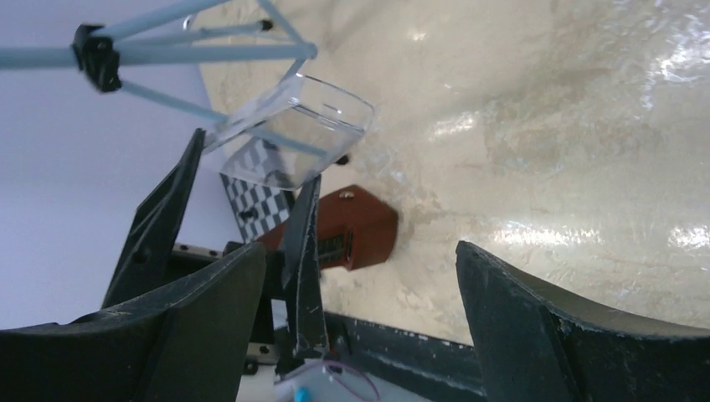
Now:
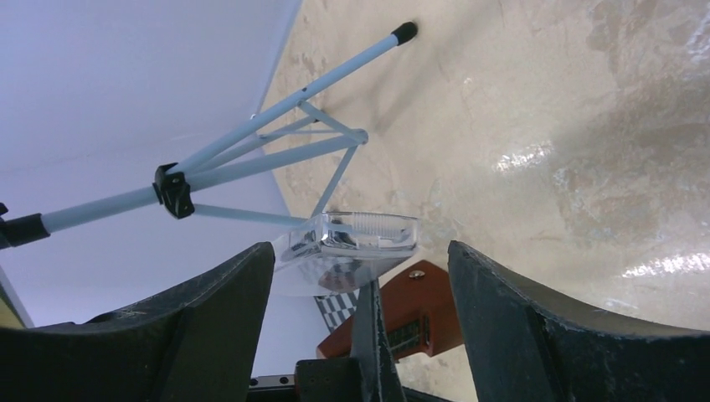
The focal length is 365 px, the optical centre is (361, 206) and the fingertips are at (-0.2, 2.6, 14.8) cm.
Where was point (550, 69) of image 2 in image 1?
[501, 3]
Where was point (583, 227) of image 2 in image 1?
[501, 156]
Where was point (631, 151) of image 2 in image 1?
[552, 88]
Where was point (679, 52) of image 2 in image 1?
[606, 1]
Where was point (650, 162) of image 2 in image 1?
[565, 100]
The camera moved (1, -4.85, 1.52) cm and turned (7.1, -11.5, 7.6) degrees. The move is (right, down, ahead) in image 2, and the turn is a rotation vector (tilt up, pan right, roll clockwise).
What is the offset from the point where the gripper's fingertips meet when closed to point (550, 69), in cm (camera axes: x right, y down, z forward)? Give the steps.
In image 1: (501, 3)
Lens distortion: small
With the camera's turn undone = (501, 3) rotated by (-7.1, 11.5, -7.6) degrees = (553, 21)
Shift in y = 21 - 69 = -48 px
Pixels from centre = 21 - 206 = -185 px
Depth = (focal length * move down - pixels from centre * move ahead) / shift = (365 * (-4.85) - (-185) * 1.52) / (-48) = (-1770.25 - (-281.2)) / (-48) = -1489.05 / (-48) = 31.0 cm
Right of the camera ≈ 16.2 cm
Down from the camera ≈ -11.7 cm
Offset = (right, down, depth) - fingertips = (16.2, -11.7, 31.0) - (-0.2, 2.6, 14.8) = (16.4, -14.3, 16.2) cm
Between the fingers? no
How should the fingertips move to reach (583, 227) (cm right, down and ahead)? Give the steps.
In image 1: (501, 156)
Lens distortion: small
With the camera's turn undone = (501, 156) rotated by (-7.1, 11.5, -7.6) degrees = (585, 174)
Shift in y = 174 - 227 = -53 px
Pixels from centre = 174 - 206 = -32 px
Depth = (focal length * move down - pixels from centre * move ahead) / shift = (365 * (-4.85) - (-32) * 1.52) / (-53) = (-1770.25 - (-48.64)) / (-53) = -1721.61 / (-53) = 32.5 cm
Right of the camera = (x - centre x) * depth / focal length = (583 - 361) * 32.5 / 365 = 19.8 cm
Down from the camera = (y - centre y) * depth / focal length = (227 - 206) * 32.5 / 365 = 1.9 cm
Offset = (right, down, depth) - fingertips = (19.8, 1.9, 32.5) - (-0.2, 2.6, 14.8) = (20.0, -0.7, 17.7) cm
Between the fingers? no
